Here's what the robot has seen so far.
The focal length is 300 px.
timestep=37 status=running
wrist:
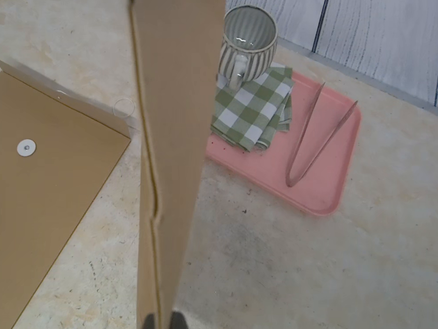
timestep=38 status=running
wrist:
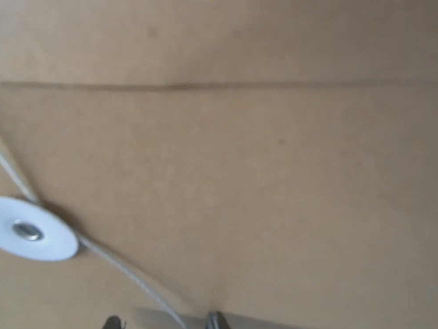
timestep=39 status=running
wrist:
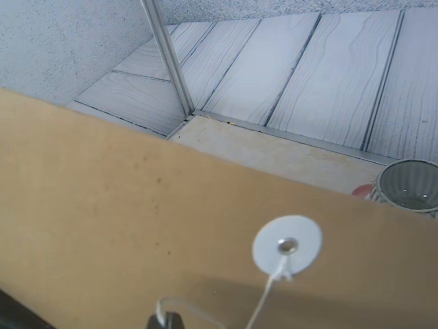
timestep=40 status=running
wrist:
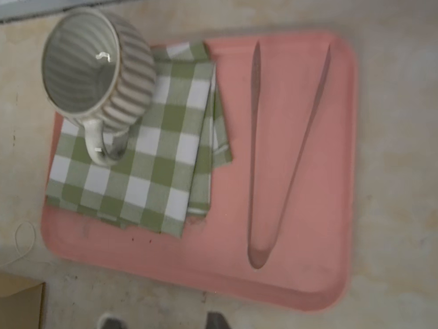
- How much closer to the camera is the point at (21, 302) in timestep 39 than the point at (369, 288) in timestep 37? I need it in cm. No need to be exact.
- 31 cm
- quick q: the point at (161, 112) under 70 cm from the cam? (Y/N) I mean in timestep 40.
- Y
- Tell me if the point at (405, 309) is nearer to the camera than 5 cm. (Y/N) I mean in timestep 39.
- N
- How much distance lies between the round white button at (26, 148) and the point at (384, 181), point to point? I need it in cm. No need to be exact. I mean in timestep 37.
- 52 cm
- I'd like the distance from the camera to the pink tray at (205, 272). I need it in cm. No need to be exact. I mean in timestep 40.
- 28 cm
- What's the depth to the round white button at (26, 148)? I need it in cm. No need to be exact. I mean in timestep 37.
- 37 cm
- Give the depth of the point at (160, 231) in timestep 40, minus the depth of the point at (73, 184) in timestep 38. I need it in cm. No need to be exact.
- 22 cm
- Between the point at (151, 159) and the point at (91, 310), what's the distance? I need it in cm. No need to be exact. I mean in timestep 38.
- 8 cm
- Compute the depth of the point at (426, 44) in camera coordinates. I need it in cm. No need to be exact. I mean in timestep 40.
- 27 cm
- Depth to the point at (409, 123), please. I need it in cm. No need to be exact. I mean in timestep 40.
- 27 cm
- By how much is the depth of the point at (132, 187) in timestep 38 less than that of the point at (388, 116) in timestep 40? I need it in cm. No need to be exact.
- 20 cm
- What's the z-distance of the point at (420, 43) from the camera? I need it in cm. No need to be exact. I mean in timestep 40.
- 28 cm
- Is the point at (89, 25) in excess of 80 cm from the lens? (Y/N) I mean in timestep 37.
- N
